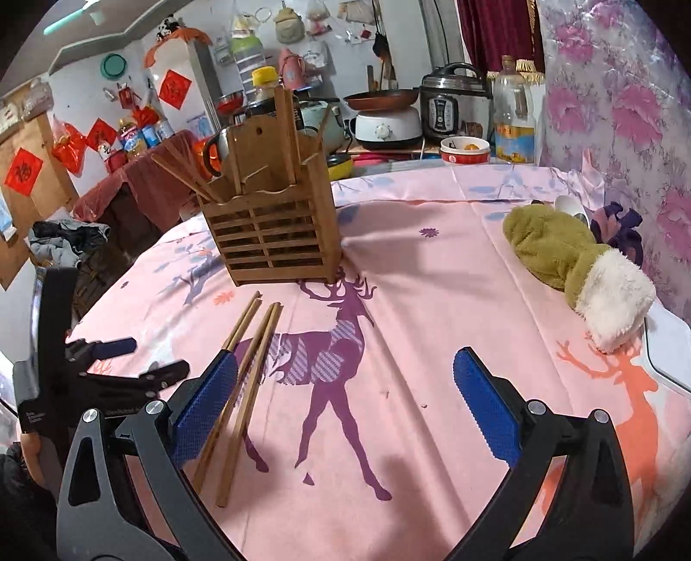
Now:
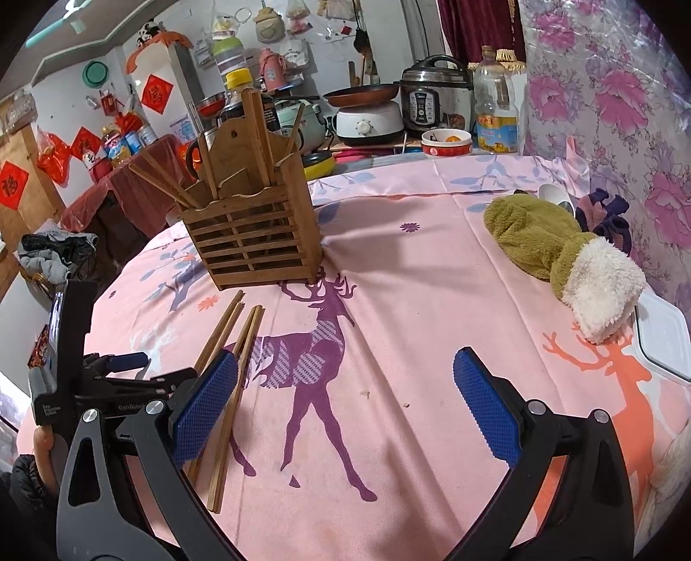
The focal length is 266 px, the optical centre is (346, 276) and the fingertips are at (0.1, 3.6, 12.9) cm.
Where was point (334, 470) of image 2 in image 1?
[350, 468]
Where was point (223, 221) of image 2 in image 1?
[245, 217]
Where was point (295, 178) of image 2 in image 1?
[320, 177]
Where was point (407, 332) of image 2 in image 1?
[425, 334]
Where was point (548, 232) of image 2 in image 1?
[564, 243]
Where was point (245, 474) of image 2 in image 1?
[257, 470]
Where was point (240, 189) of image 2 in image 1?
[263, 186]
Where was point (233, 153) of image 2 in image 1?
[256, 150]
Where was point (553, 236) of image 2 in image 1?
[569, 247]
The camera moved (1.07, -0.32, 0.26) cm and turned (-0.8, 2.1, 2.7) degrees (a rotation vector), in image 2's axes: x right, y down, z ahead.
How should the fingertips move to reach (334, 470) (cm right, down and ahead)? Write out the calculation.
Match in image 1: (350, 468)
Lens distortion: too large to triangulate
Estimated depth: about 13.8 cm
Right of the camera: about -0.7 cm
Down from the camera: about 12.5 cm
From the fingertips = (right, down, depth) - fingertips = (-0.7, 12.5, 13.8) - (0.1, 3.6, 12.9) = (-0.8, 8.9, 0.9) cm
Between the fingers? no
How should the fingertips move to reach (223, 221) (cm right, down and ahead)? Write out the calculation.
Match in image 1: (245, 217)
Lens distortion: small
With the camera's turn undone = (245, 217) rotated by (0.8, -2.1, -2.7) degrees = (231, 217)
Disparity in x = 231 - 223 = 8 px, too small to triangulate
Estimated depth: about 26.7 cm
Right of the camera: about -13.5 cm
Down from the camera: about -6.0 cm
From the fingertips = (right, down, depth) - fingertips = (-13.5, -6.0, 26.7) - (0.1, 3.6, 12.9) = (-13.6, -9.6, 13.8) cm
Between the fingers? no
